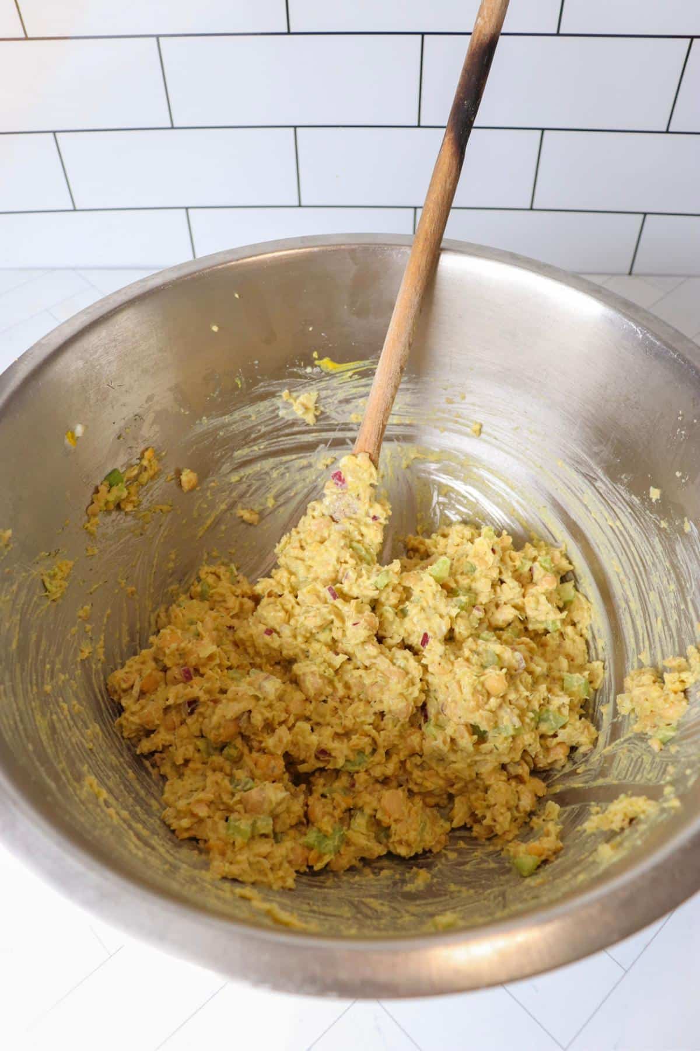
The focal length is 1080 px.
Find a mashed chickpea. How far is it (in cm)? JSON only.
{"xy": [361, 695], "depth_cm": 48.6}
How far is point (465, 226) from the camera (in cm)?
64.0
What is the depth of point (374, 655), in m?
0.491
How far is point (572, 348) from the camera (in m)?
0.504
